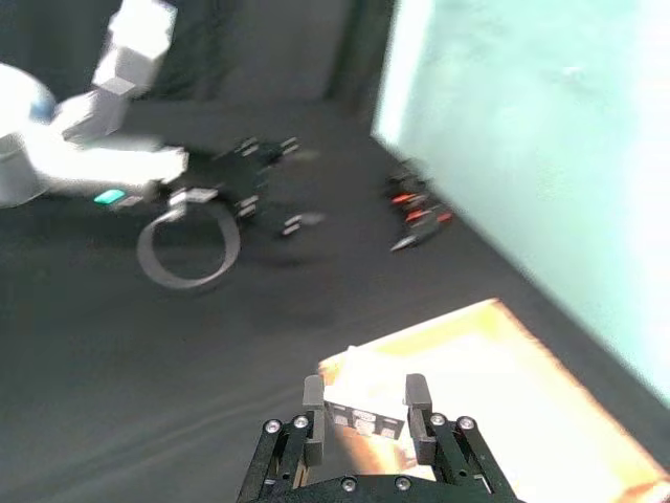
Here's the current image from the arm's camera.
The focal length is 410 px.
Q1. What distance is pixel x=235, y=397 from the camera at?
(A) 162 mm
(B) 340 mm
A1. B

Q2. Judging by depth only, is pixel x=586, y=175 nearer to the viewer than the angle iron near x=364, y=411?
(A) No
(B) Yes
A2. A

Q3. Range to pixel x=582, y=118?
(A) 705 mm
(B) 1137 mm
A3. A

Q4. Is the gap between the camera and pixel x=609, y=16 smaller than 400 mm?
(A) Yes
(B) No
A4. B

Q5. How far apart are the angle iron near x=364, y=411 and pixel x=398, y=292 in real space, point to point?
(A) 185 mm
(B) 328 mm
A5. B

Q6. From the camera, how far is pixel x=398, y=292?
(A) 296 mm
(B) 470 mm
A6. B

